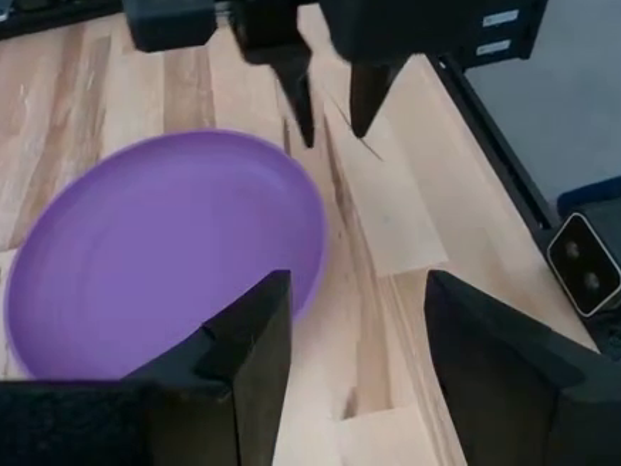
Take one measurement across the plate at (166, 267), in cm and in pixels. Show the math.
Actual span ≈ 19.3 cm
Edge pixels: (13, 353), (306, 174)
Span in the image = √((306 − 13)² + (353 − 174)²) = 343 px
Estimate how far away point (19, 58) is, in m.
0.47
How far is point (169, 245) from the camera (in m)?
0.30
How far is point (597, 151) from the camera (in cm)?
118.6
